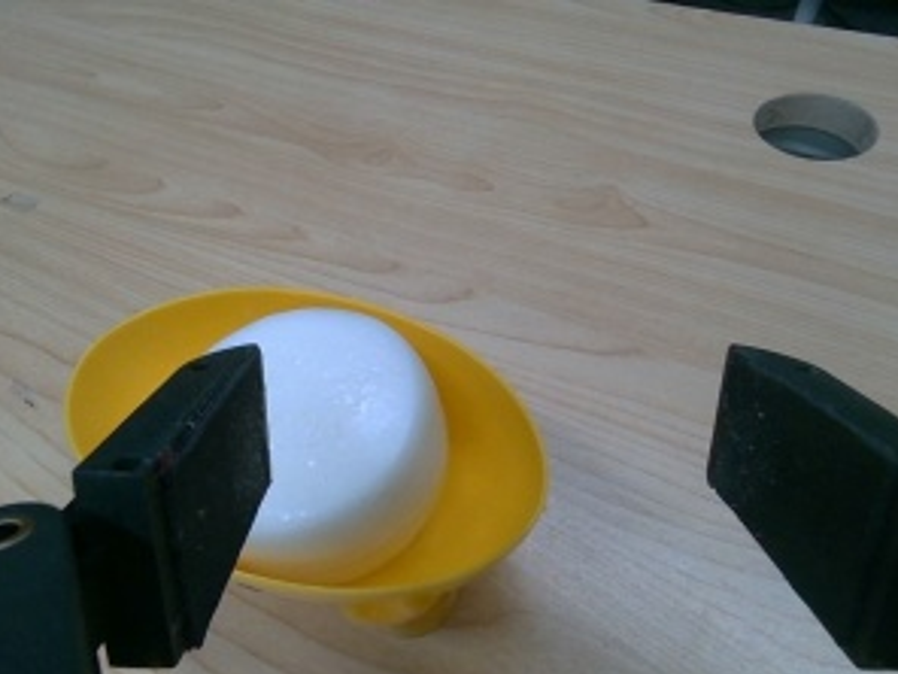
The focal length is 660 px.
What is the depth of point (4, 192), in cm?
32.4
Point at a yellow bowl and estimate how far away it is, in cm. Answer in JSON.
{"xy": [398, 599], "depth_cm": 13.3}
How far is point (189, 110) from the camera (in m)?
0.351
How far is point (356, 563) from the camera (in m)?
0.141
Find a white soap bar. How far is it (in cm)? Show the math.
Position in the image: (353, 405)
Endpoints: (318, 310), (355, 575)
Size in the image = √((355 - 318)² + (575 - 310)²) = 268 px
Actual size ≈ 6.4 cm
Depth = focal length · actual size / size in the image = 660 · 6.4 / 268 = 15.8 cm
